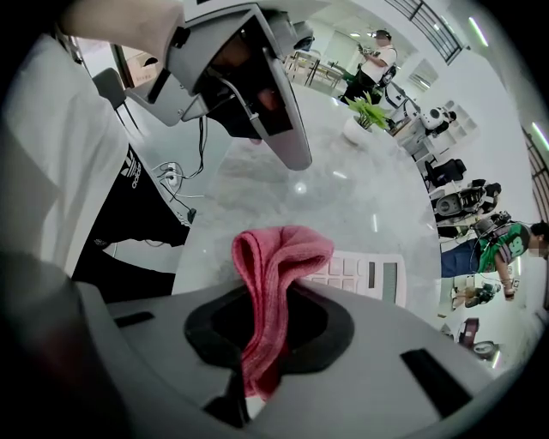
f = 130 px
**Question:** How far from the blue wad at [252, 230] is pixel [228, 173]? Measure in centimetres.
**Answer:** not visible

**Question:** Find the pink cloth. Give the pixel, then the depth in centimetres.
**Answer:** [279, 257], 8.5 centimetres

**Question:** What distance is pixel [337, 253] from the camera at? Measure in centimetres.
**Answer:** 12.7

